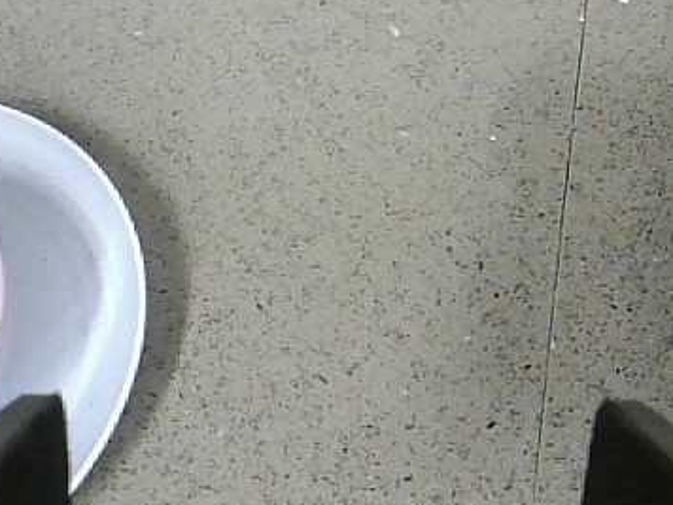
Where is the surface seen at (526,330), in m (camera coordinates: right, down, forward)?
(0.079, 0.032, 0.390)

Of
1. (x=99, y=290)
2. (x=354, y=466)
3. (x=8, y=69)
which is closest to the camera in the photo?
(x=354, y=466)

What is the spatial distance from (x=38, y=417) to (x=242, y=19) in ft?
1.282

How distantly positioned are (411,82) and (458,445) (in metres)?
0.177

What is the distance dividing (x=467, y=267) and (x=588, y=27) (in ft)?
0.479

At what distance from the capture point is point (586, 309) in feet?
1.286

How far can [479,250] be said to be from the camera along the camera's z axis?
407 mm

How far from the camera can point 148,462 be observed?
14.67 inches

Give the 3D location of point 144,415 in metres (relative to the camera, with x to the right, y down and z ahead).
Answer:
(-0.078, 0.066, 0.381)

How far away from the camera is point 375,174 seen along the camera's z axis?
0.427 metres

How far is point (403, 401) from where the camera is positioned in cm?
37.8

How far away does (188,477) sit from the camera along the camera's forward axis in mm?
369

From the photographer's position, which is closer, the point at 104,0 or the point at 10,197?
the point at 10,197

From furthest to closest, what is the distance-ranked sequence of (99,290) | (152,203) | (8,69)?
(8,69) > (152,203) > (99,290)

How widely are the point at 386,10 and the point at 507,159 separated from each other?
0.105m

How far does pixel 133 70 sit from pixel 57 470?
1.231 feet

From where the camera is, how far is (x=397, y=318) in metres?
0.395

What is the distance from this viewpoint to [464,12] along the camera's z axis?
46.7 cm

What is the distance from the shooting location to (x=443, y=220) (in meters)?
0.414

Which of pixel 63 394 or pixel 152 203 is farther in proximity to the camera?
pixel 152 203

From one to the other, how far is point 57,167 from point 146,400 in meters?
0.111

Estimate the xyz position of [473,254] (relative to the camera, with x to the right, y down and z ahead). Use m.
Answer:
(0.060, 0.001, 0.406)

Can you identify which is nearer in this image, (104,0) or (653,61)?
(653,61)
